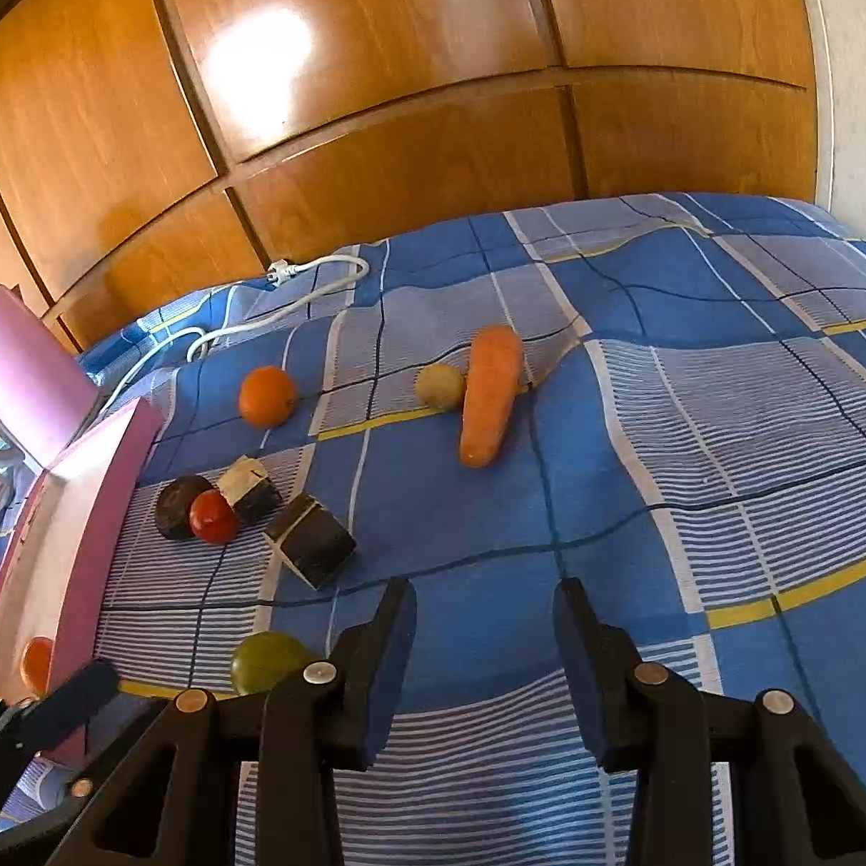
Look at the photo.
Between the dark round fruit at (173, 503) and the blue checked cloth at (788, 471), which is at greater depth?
the dark round fruit
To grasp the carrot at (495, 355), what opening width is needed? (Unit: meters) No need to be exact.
about 0.02m
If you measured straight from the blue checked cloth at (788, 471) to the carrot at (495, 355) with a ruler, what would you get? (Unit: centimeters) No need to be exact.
about 15cm
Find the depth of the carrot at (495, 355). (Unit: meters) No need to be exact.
about 0.22m
